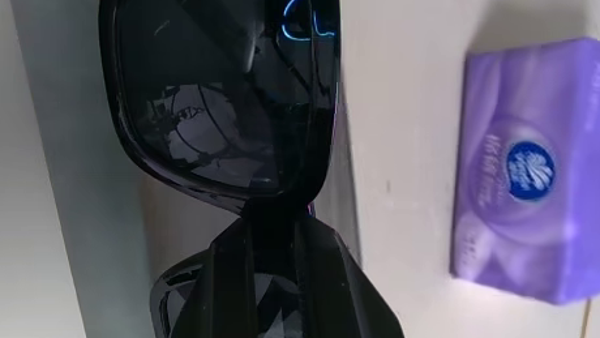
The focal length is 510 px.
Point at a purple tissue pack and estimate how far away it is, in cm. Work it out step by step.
Position in the image: (549, 188)
Endpoints: (534, 298), (561, 42)
Size in pixels = √((561 - 534)² + (298 - 42)²) = 257 px
True size ≈ 11.2 cm
Distance = focal length · true size / size in pixels = 510 · 11.2 / 257 = 22.2 cm
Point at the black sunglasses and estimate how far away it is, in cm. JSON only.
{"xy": [223, 50], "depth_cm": 11.2}
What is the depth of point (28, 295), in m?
0.17
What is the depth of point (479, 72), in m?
0.25
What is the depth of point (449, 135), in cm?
26.0
